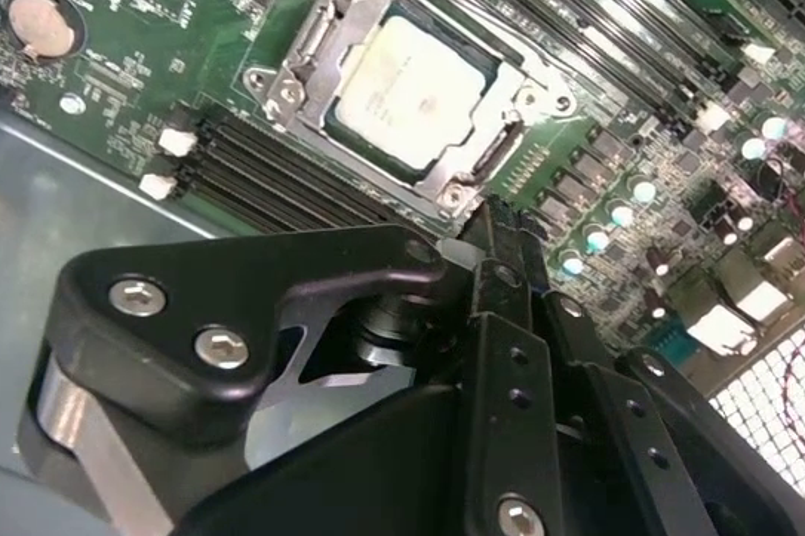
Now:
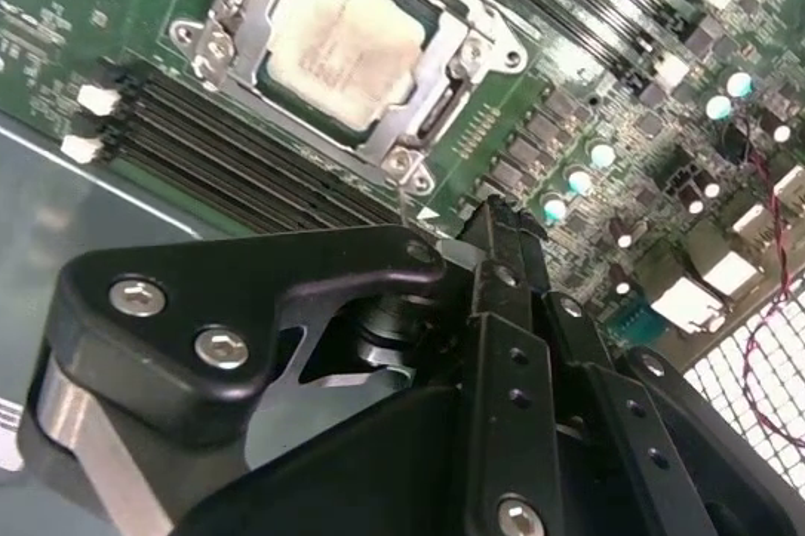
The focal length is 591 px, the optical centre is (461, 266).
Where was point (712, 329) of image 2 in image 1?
[744, 352]
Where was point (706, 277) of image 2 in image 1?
[739, 304]
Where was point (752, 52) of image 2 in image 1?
[785, 97]
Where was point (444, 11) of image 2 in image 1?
[502, 61]
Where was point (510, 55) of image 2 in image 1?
[560, 100]
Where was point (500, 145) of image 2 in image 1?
[548, 181]
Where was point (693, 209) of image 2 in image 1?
[727, 241]
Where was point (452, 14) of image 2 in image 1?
[510, 63]
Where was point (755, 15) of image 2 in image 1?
[789, 64]
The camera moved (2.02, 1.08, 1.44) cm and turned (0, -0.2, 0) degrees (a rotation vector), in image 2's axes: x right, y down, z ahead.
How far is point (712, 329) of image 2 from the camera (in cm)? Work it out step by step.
Same point in image 1: (744, 352)
Lens distortion: small
Without the rotation = (744, 352) rotated by (0, 0.2, 0) degrees = (747, 352)
Parallax in x = 747 - 712 = 35 px
Pixels from centre = 747 - 461 = 286 px
Depth = (focal length * move right - pixels from centre * move ahead) / parallax = (591 * 2.02 - 286 * 1.44) / 35 = (1193.82 - 411.84) / 35 = 781.98 / 35 = 22.3 cm
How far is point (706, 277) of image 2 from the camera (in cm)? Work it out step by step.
Same point in image 1: (739, 304)
Lens distortion: small
Without the rotation = (739, 304) rotated by (0, 0.2, 0) degrees = (742, 304)
Parallax in x = 742 - 706 = 36 px
Pixels from centre = 742 - 461 = 281 px
Depth = (focal length * move right - pixels from centre * move ahead) / parallax = (591 * 2.02 - 281 * 1.44) / 36 = (1193.82 - 404.64) / 36 = 789.18 / 36 = 21.9 cm
